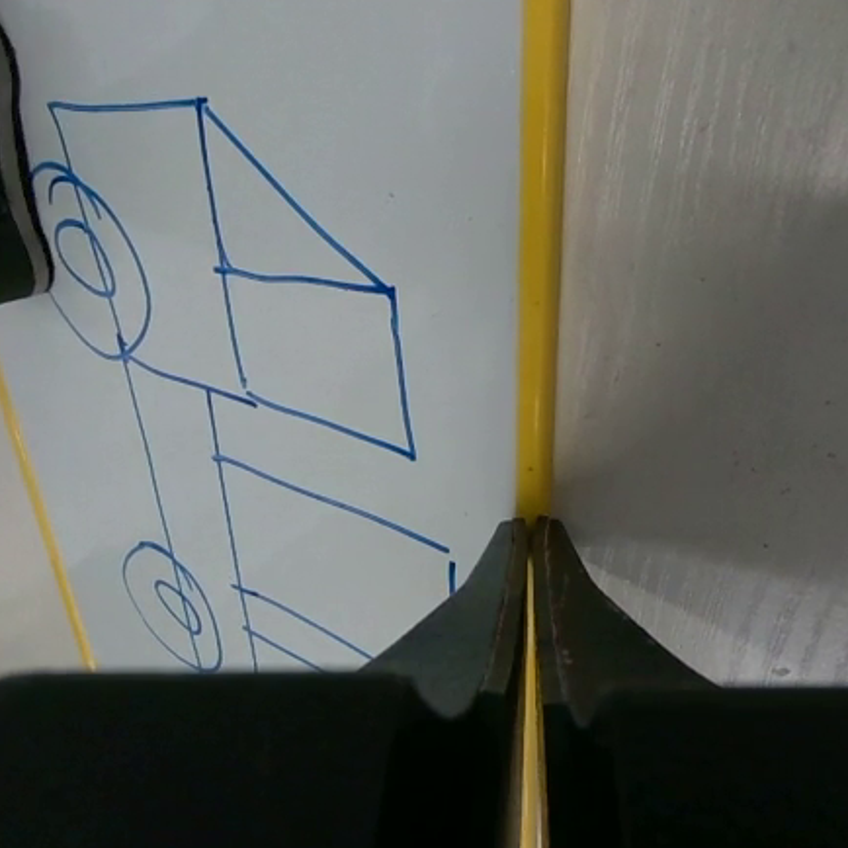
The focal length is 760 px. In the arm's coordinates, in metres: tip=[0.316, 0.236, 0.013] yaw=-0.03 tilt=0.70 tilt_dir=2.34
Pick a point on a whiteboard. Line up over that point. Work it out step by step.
Whiteboard: pixel (258, 376)
Going straight down, the gripper lands at: (543, 529)
Gap right in the image ≈ -0.077 m
Gap up in the image ≈ 0.020 m
Image right, in the arm's axes = (cos(yaw), sin(yaw)) = (cos(-0.03), sin(-0.03)) = (1.000, -0.030)
Image up, in the arm's axes = (-sin(yaw), cos(yaw)) = (0.030, 1.000)
Move = gap right × image right + gap up × image up = -0.077 × (1.000, -0.030) + 0.020 × (0.030, 1.000) = (-0.076, 0.022) m
New position = tip + move = (0.316, 0.236) + (-0.076, 0.022) = (0.240, 0.258) m
Length of the move = √((-0.076)² + 0.022²) = 0.079 m
Already lined up (within 0.02 m)? 0.079 ≥ 0.02, so no
